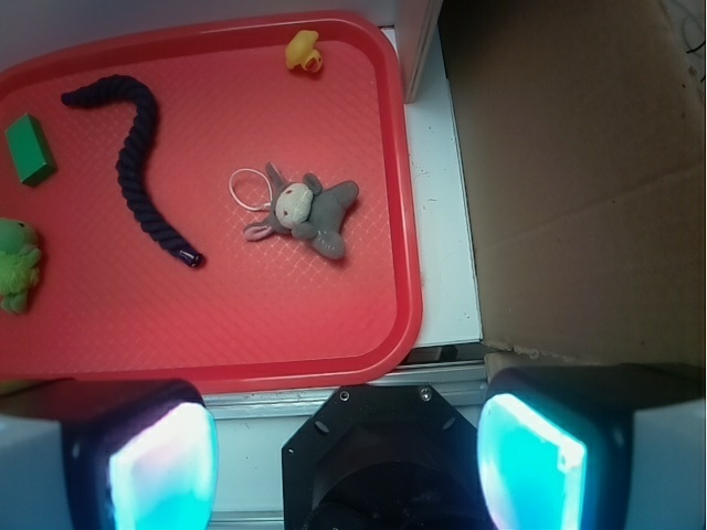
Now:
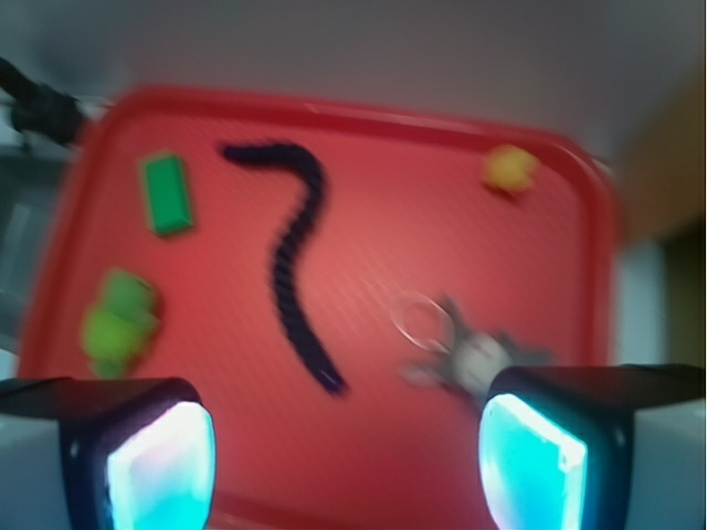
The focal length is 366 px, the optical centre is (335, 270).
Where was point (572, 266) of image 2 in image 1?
[372, 117]
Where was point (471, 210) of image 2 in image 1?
[279, 93]
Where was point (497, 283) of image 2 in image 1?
[311, 146]
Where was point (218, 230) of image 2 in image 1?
[74, 165]
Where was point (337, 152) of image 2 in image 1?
[160, 75]
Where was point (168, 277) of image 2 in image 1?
[43, 215]
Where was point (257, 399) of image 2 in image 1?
[136, 289]
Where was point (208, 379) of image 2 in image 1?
[93, 286]
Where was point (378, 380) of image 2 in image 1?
[229, 247]
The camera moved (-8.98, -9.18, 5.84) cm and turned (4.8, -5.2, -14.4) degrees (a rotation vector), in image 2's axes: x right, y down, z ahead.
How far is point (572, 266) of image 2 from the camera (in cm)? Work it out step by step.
In image 1: (372, 117)
Lens distortion: too large to triangulate
Depth by eye ≈ 27.2 cm
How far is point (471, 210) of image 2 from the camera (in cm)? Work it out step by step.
In image 1: (279, 93)
Lens distortion: small
With the camera's turn undone = (279, 93) rotated by (-4.8, 5.2, 14.4) degrees = (354, 126)
Parallax in x = 354 - 471 = -117 px
Pixels from centre = 354 - 335 = 19 px
Depth = (focal length * move right - pixels from centre * move ahead) / parallax = (366 * (-8.98) - 19 * 5.84) / (-117) = (-3286.68 - 110.96) / (-117) = -3397.64 / (-117) = 29.0 cm
